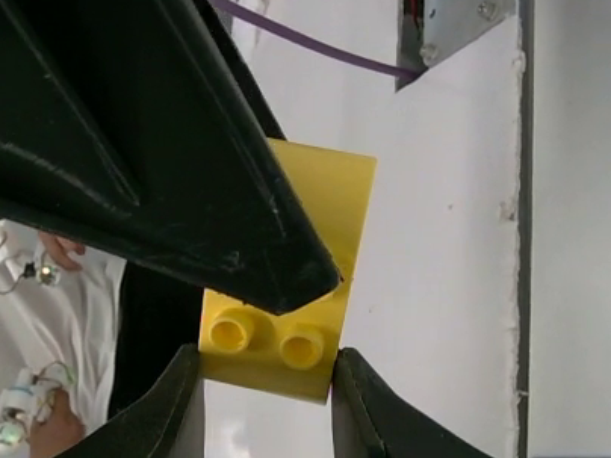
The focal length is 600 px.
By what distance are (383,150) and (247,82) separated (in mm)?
339

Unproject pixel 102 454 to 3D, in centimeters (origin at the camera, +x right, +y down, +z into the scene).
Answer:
(-2.9, 3.2, 8.0)

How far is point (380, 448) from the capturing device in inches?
3.30

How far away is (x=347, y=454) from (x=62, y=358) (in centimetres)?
106.9

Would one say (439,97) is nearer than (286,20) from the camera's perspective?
Yes

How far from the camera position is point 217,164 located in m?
0.100

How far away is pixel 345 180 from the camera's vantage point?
0.410 ft

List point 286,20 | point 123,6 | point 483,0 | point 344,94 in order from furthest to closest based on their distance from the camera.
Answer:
point 286,20 > point 344,94 > point 483,0 > point 123,6

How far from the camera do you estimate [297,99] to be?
0.677 m

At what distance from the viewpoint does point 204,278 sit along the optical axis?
0.333ft

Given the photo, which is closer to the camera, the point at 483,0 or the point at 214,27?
the point at 214,27

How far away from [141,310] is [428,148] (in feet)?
2.457

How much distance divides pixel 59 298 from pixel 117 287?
0.106 m

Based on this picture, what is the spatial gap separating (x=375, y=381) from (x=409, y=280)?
315mm

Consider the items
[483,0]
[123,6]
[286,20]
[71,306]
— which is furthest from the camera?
[71,306]

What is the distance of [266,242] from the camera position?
0.100 m

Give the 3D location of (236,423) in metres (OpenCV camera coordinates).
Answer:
(-0.084, 0.237, 0.705)

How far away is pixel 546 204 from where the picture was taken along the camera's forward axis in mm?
330

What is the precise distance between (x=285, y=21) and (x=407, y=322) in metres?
0.470

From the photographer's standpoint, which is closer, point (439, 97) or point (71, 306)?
point (439, 97)

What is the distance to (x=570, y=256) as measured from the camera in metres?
0.310

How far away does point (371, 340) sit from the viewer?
1.506 feet

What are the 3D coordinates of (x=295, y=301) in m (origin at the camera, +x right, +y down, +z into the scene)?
(-0.002, 0.012, 0.101)
